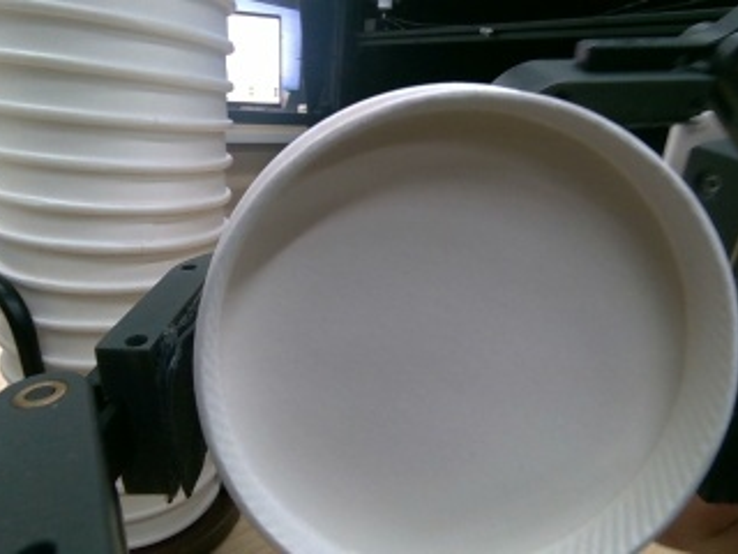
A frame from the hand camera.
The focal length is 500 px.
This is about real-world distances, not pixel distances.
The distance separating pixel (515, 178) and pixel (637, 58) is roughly 45 mm.
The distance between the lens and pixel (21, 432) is 62 mm.
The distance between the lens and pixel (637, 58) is 97 mm.
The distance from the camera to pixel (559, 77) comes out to 81 mm.
